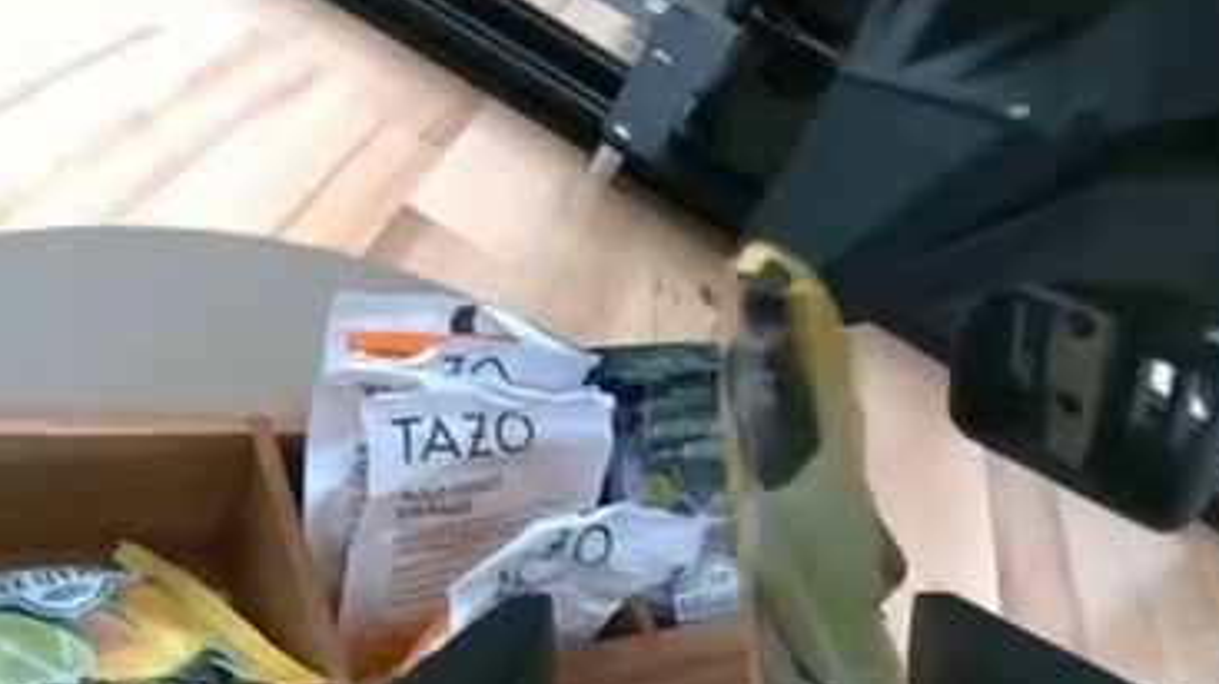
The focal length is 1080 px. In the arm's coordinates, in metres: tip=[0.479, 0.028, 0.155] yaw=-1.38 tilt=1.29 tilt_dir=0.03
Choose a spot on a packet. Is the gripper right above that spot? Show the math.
Packet: at (822, 602)
Where the gripper would land: below the picture
Error right in the picture ≈ 0.009 m
Error up in the picture ≈ 0.008 m
Picture right, in the arm's axes = (cos(yaw), sin(yaw)) = (cos(-1.38), sin(-1.38)) = (0.190, -0.982)
Picture up, in the arm's axes = (-sin(yaw), cos(yaw)) = (0.982, 0.190)
Move = error right × picture right + error up × picture up = 0.009 × (0.190, -0.982) + 0.008 × (0.982, 0.190) = (0.010, -0.007) m
Goal = tip + move = (0.479, 0.028) + (0.010, -0.007) = (0.489, 0.021) m
Length of the move = √(0.010² + (-0.007)²) = 0.012 m
Lined up (within 0.02 m)? 0.012 < 0.02, so yes
